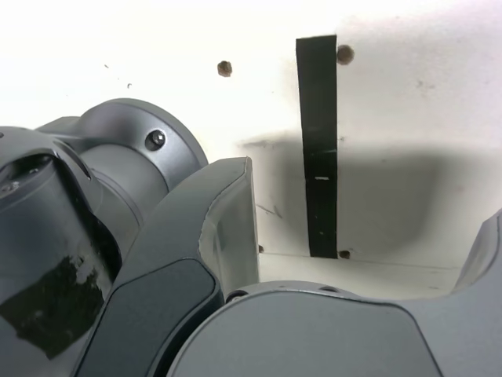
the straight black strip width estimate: 0.019 m
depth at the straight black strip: 0.155 m
